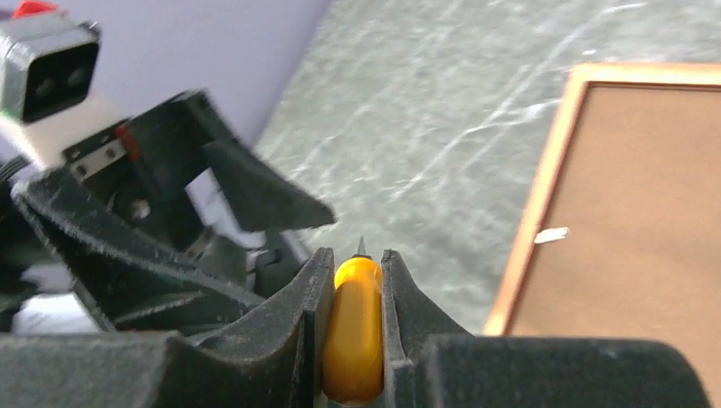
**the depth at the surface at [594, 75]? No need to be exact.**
324 mm.

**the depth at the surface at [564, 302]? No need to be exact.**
312 mm.

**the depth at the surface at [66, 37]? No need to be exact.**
207 mm.

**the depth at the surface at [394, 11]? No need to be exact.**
537 mm.

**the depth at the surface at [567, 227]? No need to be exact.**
323 mm.

